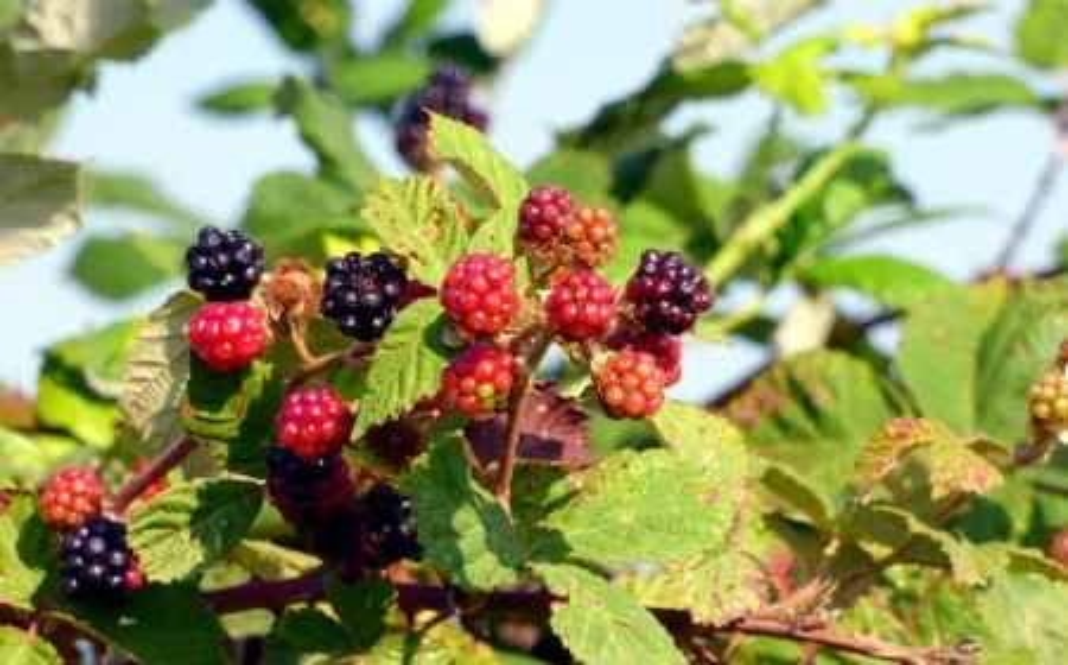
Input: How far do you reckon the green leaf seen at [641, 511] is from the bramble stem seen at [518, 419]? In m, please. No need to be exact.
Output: ~0.04 meters
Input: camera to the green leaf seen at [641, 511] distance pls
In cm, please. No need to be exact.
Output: It's 63 centimeters away.
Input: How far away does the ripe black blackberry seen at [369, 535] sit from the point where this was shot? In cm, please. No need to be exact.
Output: The ripe black blackberry seen at [369, 535] sits about 66 centimeters away.
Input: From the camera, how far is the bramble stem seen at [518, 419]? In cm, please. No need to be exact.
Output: 61 centimeters from the camera.
